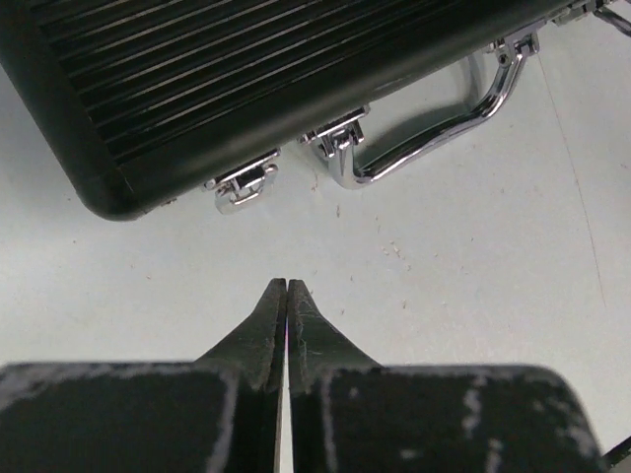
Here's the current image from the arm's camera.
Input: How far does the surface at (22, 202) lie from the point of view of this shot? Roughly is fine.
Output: 7 in
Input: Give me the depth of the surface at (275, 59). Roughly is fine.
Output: 5 in
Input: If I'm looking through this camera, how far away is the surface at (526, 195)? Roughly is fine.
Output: 10 in
